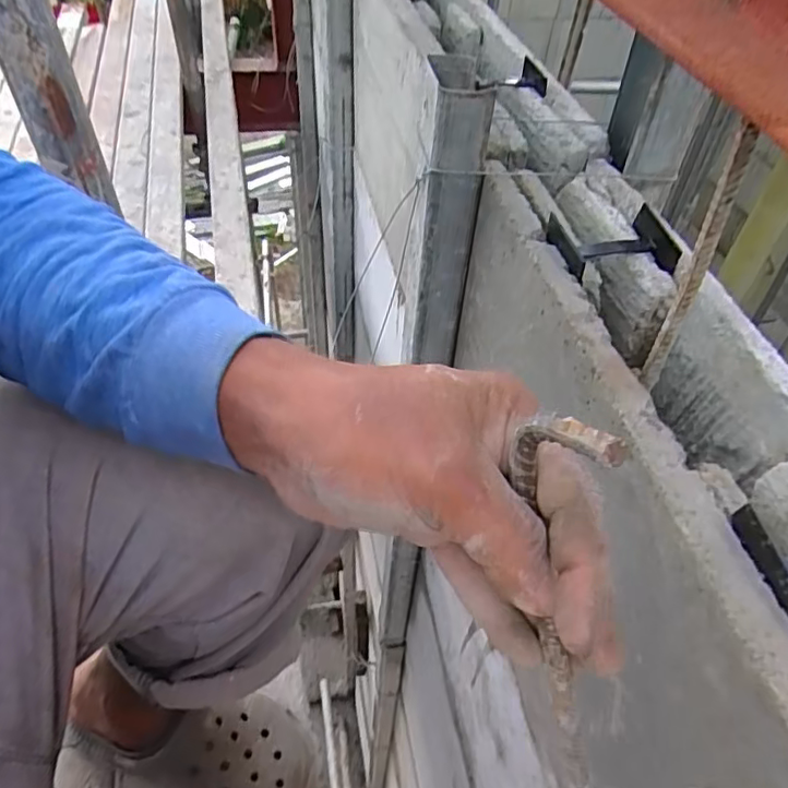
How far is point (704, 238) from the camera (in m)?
0.36
